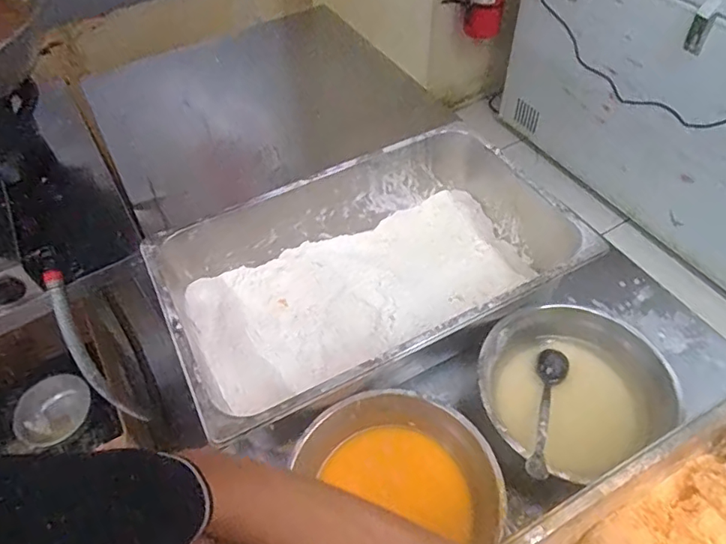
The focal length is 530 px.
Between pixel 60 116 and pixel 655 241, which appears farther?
pixel 655 241

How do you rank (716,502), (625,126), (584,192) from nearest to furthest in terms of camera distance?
1. (716,502)
2. (625,126)
3. (584,192)

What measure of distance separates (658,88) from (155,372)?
1789mm

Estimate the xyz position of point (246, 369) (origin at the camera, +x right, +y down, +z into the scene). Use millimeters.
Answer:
(-161, 135, 728)

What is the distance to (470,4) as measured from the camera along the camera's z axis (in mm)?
2357

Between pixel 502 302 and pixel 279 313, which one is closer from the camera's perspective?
pixel 502 302

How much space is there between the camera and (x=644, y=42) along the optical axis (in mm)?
1750

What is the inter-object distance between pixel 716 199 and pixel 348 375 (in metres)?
1.769

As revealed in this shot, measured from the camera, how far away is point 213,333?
0.752 meters

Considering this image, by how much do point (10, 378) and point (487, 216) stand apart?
89.5 cm

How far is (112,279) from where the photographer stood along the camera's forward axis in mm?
934

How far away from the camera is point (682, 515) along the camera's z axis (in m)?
0.590

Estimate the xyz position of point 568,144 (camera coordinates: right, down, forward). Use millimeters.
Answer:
(837, -520, 2141)

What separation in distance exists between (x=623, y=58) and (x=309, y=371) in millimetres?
1708

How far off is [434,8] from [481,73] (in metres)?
0.429

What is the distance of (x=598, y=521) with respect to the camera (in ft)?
1.859

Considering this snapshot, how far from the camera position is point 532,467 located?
567 mm

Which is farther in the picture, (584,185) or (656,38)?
(584,185)

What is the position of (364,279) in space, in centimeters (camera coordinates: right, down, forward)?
(0.2, 1.2, 82.9)

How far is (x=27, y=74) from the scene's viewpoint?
86.7 cm

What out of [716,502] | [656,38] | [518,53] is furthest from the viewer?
[518,53]

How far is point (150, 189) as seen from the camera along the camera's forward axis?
1079mm

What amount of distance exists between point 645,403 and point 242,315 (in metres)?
0.551
